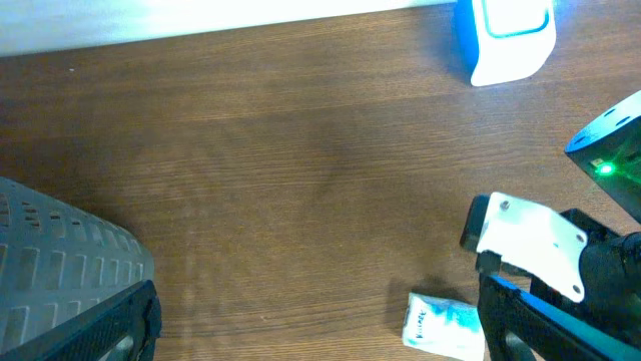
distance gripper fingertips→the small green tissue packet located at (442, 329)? 28.7 centimeters.
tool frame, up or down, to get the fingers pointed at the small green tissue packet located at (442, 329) Down.
